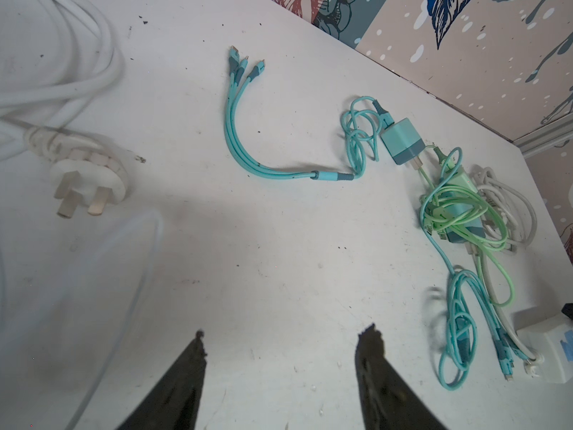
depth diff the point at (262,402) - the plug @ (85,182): 2.5 cm.
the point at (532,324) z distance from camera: 35.3 cm.
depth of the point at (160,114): 18.2 cm.
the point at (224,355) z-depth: 15.2 cm.
